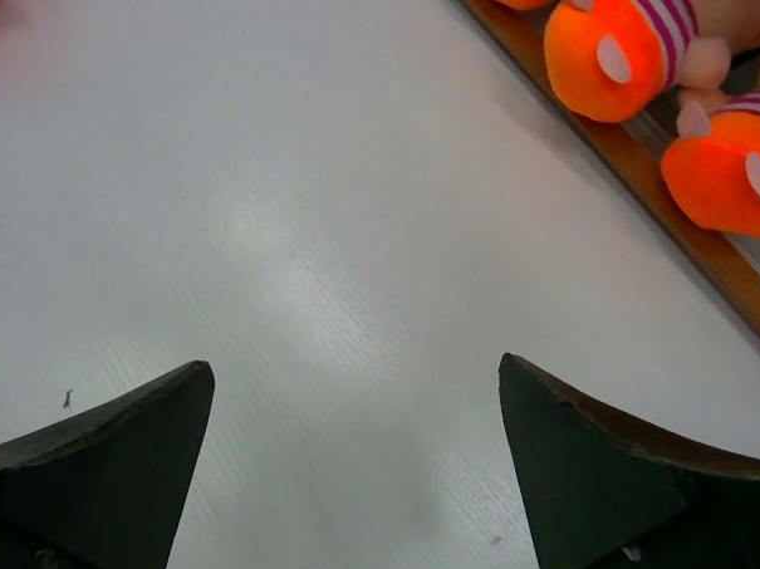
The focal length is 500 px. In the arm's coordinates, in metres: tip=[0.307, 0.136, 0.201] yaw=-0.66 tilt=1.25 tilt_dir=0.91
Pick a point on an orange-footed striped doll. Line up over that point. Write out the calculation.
Orange-footed striped doll: at (616, 53)
Spot straight below the gripper: (372, 437)
Offset right in the picture ≈ 0.149 m
Offset up in the picture ≈ 0.204 m
Picture right, in the arm's axes = (cos(yaw), sin(yaw)) = (cos(-0.66), sin(-0.66)) = (0.790, -0.613)
Picture up, in the arm's axes = (-sin(yaw), cos(yaw)) = (0.613, 0.790)
Move = offset right * picture right + offset up * picture up = 0.149 * (0.790, -0.613) + 0.204 * (0.613, 0.790) = (0.243, 0.070) m
Target = tip + move = (0.307, 0.136) + (0.243, 0.070) = (0.550, 0.206) m
Length of the move = sqrt(0.243^2 + 0.070^2) = 0.253 m
Lined up to begin with (within 0.02 m)? 0.253 >= 0.02, so no
